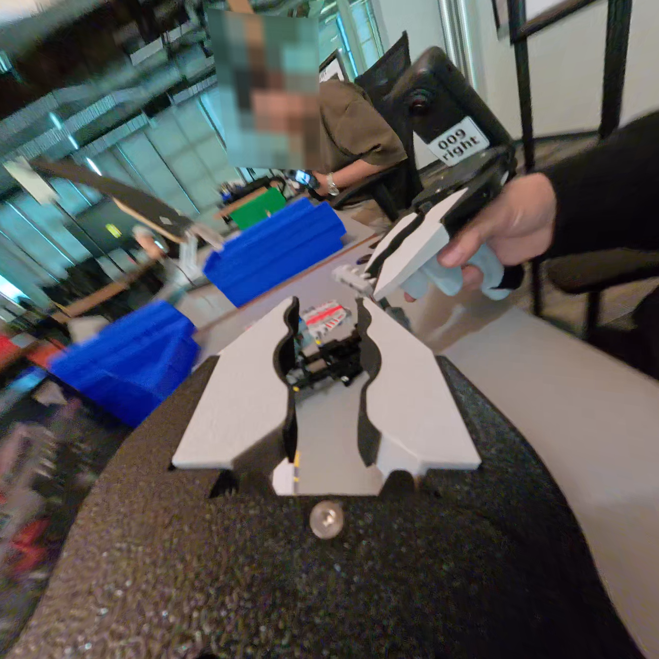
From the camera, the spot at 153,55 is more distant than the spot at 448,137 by 3.694 metres.
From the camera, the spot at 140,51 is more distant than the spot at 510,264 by 3.580 metres.
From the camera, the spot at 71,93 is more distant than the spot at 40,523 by 3.704 metres.
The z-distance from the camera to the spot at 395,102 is 0.218 metres.
